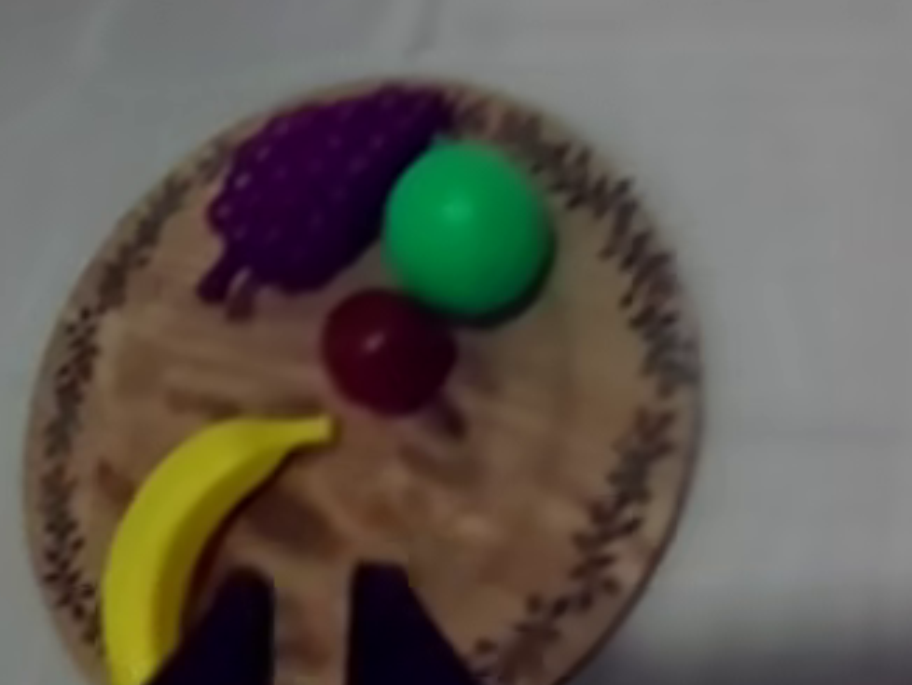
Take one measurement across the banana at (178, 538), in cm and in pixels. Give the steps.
Actual span ≈ 11.3 cm
Edge pixels: (100, 643), (270, 417)
Span in pixels = √((270 - 100)² + (643 - 417)²) = 283 px
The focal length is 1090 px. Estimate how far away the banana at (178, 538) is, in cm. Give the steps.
Distance = focal length × actual span / span in pixels = 1090 × 11.3 / 283 = 43.5 cm
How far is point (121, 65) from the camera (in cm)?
58.4
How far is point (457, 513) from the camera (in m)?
0.41
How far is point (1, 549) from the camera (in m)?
0.51
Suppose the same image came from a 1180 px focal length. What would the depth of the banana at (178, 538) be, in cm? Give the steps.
Distance = focal length × actual span / span in pixels = 1180 × 11.3 / 283 = 47.1 cm
